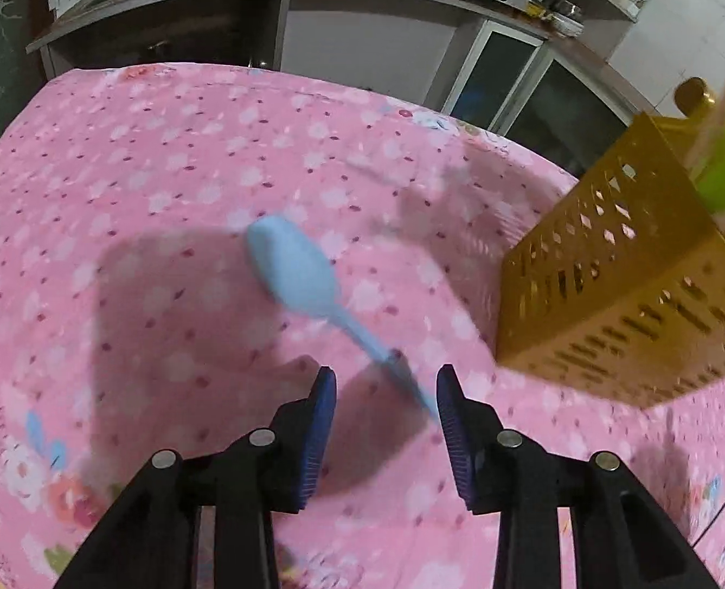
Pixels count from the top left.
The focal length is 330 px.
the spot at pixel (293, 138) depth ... 0.202 m.
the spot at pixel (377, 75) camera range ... 0.889 m.
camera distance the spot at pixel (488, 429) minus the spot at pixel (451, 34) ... -0.712 m.
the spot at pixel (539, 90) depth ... 0.948 m.
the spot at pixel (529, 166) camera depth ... 0.249 m.
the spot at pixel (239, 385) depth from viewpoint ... 0.131 m.
